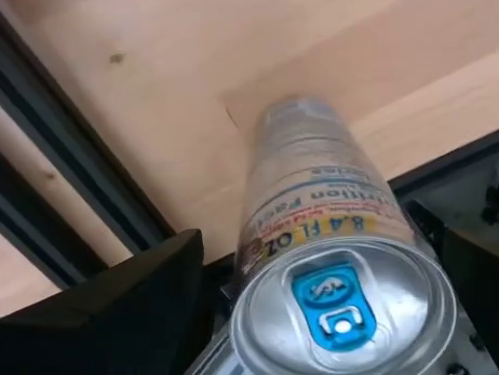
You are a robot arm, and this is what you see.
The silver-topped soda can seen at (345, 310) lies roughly 31 mm from the fingertips.
